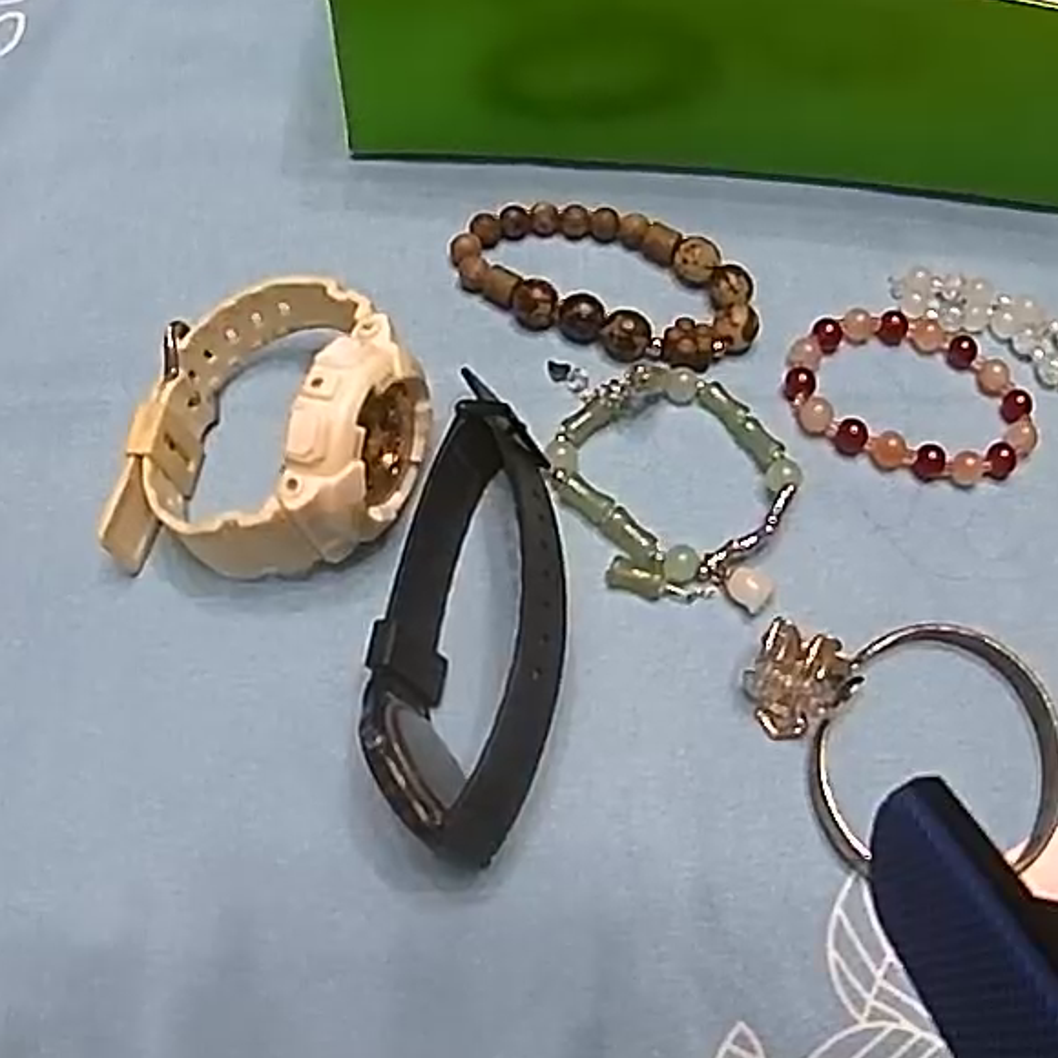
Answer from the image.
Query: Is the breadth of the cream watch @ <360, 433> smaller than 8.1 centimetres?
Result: Yes
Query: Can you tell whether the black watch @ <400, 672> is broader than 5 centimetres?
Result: No
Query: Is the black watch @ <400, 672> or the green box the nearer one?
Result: black watch
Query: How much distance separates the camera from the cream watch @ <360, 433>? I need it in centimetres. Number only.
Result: 22.0
